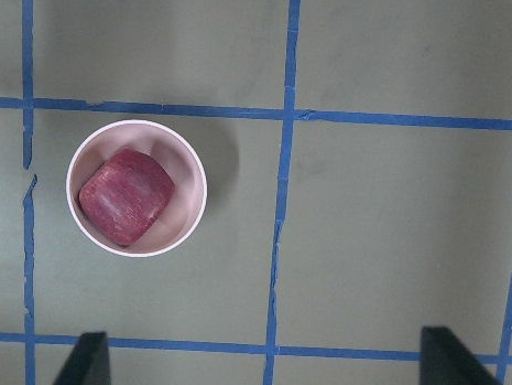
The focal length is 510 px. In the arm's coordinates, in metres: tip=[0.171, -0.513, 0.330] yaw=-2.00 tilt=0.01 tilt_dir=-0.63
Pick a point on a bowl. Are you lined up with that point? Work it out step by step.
Bowl: pixel (149, 138)
Going straight down, the gripper lands at: (238, 183)
Error right in the image: about -0.083 m
Error up in the image: about 0.046 m
Image right, in the arm's axes = (cos(yaw), sin(yaw)) = (cos(-2.00), sin(-2.00)) = (-0.416, -0.909)
Image up, in the arm's axes = (-sin(yaw), cos(yaw)) = (0.909, -0.416)
Move = error right * image right + error up * image up = -0.083 * (-0.416, -0.909) + 0.046 * (0.909, -0.416) = (0.076, 0.056) m
New position = tip + move = (0.171, -0.513) + (0.076, 0.056) = (0.247, -0.457) m
Distance to move = sqrt(0.076^2 + 0.056^2) = 0.094 m
Lined up (within 0.02 m)? 0.094 >= 0.02, so no
